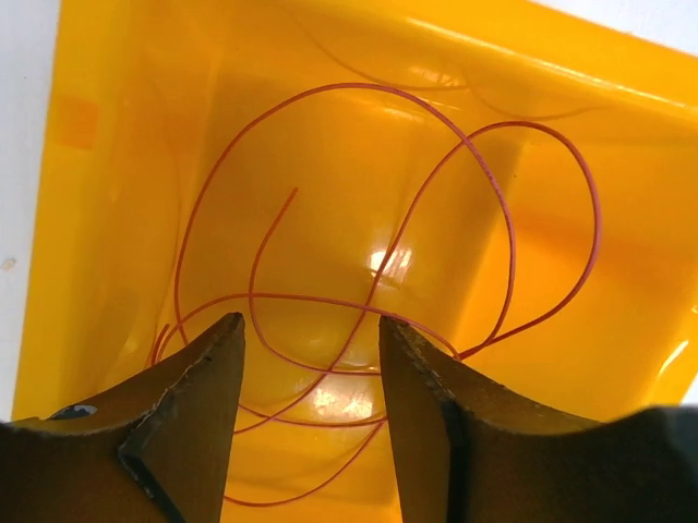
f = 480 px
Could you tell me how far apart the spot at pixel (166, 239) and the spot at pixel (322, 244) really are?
4.9 centimeters
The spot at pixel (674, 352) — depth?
9.3 centimeters
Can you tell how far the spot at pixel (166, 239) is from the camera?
13.5 centimeters
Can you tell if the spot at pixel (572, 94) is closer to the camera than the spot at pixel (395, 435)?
yes
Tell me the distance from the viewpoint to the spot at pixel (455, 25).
7.5 centimeters
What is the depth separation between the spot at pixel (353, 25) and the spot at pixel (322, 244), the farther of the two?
8.1 centimeters
